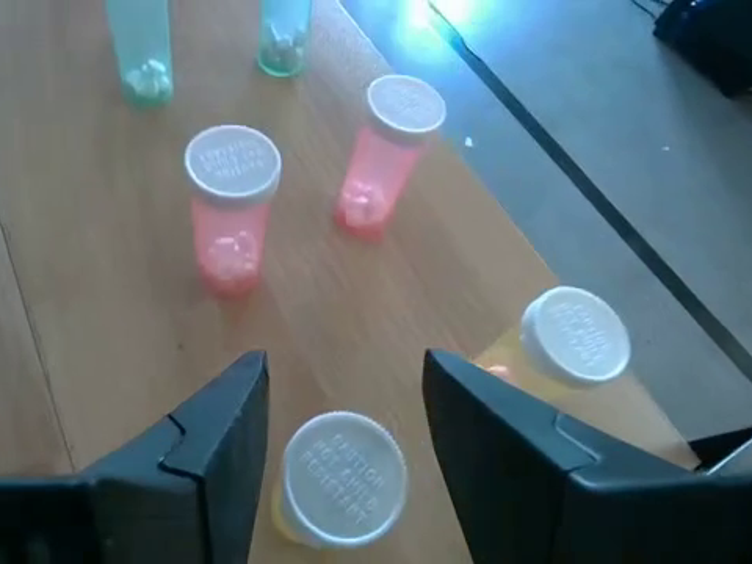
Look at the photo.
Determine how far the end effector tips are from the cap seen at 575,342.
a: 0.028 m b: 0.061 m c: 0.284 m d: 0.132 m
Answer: b
